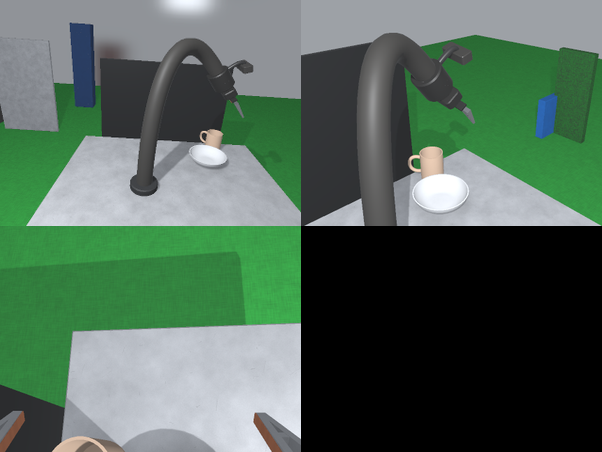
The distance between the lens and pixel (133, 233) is 5 feet.
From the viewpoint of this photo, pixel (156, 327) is 4 feet away.
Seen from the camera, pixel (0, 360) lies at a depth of 5 feet.
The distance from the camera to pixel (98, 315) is 5 feet.
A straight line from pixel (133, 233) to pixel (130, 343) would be 4 feet long.
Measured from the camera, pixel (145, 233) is 5 feet away.
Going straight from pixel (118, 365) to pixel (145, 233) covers 4 feet.
